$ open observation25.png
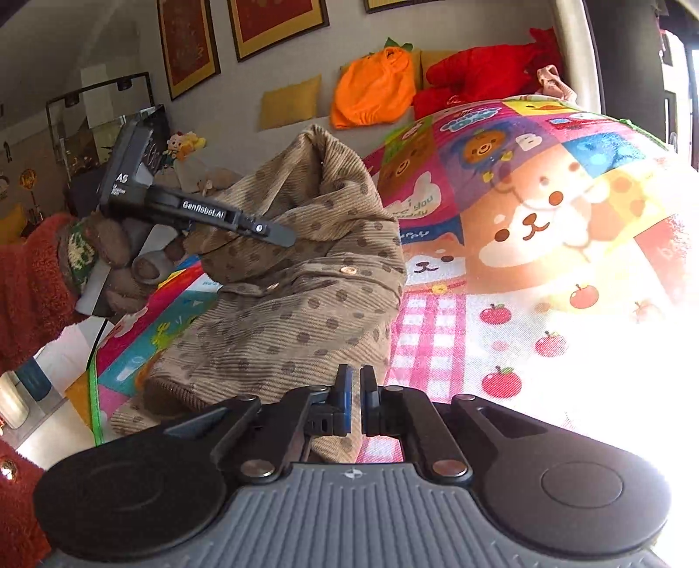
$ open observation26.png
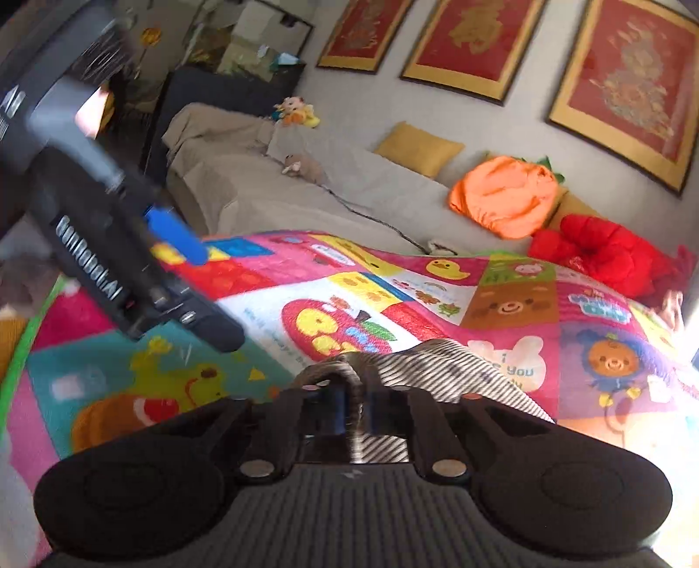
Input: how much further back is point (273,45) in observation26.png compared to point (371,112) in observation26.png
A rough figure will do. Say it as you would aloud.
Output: Thirty-four centimetres.
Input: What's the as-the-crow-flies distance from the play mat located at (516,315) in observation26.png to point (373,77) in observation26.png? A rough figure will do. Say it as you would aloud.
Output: One hundred seventy-nine centimetres.
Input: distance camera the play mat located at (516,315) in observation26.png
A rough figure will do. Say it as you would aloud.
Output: Fifty-five centimetres.
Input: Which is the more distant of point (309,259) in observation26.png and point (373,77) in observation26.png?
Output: Point (373,77) in observation26.png.
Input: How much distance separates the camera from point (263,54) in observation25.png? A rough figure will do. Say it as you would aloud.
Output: One hundred forty-one centimetres.
